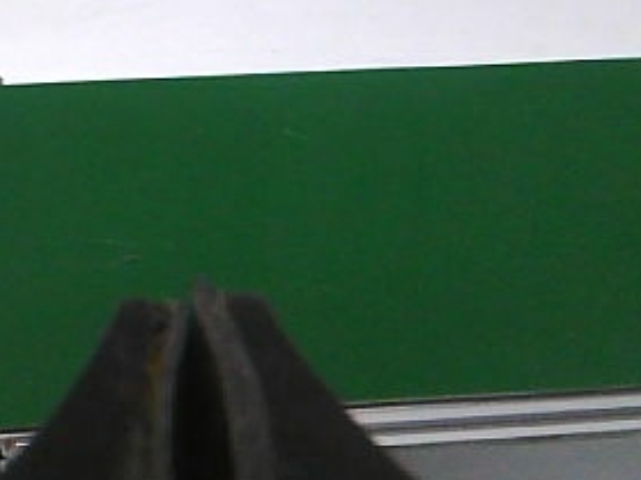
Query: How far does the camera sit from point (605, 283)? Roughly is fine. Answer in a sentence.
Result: In camera coordinates, point (605, 283) has a depth of 380 millimetres.
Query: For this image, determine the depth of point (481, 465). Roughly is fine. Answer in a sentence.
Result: The depth at point (481, 465) is 371 millimetres.
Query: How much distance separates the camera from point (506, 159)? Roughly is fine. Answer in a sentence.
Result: Point (506, 159) appears at a camera distance of 415 millimetres.
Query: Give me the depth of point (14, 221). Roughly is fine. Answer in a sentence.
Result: In this image, the depth of point (14, 221) is roughly 367 millimetres.
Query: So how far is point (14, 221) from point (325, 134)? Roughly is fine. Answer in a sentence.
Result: The real-world distance between point (14, 221) and point (325, 134) is approximately 117 millimetres.
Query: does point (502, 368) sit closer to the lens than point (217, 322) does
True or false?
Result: False.
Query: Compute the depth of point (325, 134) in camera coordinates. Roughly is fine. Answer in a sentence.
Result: Point (325, 134) has a depth from the camera of 413 millimetres.
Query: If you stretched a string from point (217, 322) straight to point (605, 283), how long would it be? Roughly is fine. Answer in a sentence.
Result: From point (217, 322) to point (605, 283) it is 293 millimetres.
